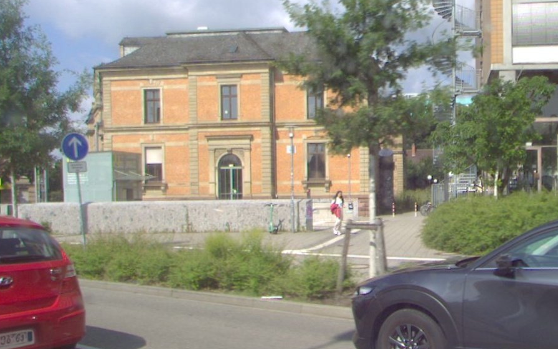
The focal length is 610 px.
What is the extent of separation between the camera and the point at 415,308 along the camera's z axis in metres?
5.32

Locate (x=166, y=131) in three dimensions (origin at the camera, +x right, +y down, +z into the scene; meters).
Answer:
(-8.05, -3.04, 47.79)

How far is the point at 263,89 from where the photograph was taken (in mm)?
44997

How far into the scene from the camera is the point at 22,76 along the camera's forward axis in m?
17.4

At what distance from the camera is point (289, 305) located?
9.23 metres

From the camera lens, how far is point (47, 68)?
56.3ft

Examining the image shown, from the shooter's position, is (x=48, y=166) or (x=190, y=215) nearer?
(x=48, y=166)

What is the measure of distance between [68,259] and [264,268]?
16.4 ft

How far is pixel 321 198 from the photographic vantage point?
3680 cm

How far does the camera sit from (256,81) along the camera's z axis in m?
45.3

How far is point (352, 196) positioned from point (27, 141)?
29.7m

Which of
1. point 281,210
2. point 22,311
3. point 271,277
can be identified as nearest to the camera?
point 22,311

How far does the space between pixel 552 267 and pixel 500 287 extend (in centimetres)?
44

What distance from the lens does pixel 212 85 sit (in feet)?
151

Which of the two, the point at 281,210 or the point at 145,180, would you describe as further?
the point at 145,180

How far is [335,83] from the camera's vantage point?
934 centimetres

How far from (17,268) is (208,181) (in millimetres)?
40224

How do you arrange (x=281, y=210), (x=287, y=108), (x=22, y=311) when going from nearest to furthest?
1. (x=22, y=311)
2. (x=281, y=210)
3. (x=287, y=108)

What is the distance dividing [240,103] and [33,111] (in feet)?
93.2

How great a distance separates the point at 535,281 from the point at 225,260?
288 inches

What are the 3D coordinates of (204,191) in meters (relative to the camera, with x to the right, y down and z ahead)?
(-5.21, 1.19, 46.06)

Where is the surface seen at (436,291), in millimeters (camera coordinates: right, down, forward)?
(1300, 933, 4912)

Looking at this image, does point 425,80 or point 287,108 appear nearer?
point 425,80
